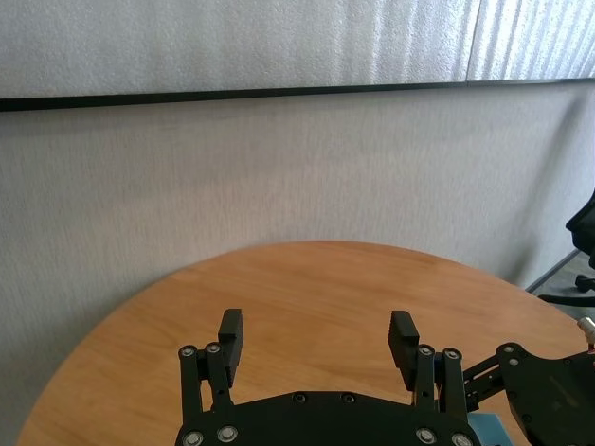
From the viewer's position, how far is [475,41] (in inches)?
31.79

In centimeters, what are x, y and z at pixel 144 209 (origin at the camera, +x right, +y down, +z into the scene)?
(-20.3, -1.7, 48.9)

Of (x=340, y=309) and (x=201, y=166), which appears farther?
(x=201, y=166)

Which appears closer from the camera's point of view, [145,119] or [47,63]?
[47,63]

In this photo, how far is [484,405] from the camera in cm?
33.8

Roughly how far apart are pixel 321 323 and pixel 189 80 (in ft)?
1.09

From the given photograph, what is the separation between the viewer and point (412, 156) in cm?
84.1

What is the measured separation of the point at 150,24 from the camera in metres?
0.40

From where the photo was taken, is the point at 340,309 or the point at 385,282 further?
the point at 385,282

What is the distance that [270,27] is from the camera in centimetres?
49.4

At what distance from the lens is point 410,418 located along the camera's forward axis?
0.333 feet

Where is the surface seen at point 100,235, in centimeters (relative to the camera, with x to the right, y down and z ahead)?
(-24.8, 1.6, 46.3)

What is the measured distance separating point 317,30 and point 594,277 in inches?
82.93

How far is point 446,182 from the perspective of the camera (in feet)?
3.21

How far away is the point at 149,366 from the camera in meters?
0.37

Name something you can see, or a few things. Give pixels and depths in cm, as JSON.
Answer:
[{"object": "black office chair", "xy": [586, 224], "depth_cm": 154.0}]

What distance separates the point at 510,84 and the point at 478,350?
0.85m

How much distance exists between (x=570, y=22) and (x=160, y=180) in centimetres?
123.5
